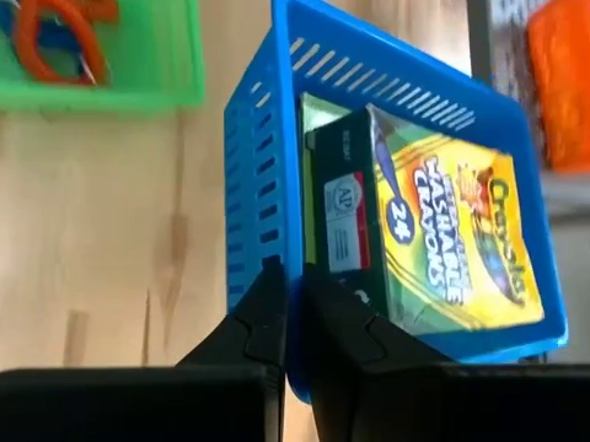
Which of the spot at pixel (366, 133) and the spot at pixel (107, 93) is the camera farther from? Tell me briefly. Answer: The spot at pixel (107, 93) is farther.
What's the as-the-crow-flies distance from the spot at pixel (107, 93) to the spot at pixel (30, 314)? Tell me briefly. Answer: Somewhere around 131 mm.
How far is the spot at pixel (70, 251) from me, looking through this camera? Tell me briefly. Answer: Roughly 227 mm.
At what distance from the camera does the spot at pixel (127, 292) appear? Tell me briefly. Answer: The depth is 240 mm.
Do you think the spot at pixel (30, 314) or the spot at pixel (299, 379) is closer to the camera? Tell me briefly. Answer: The spot at pixel (299, 379) is closer.
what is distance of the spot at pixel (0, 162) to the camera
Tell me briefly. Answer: Roughly 213 mm from the viewpoint.
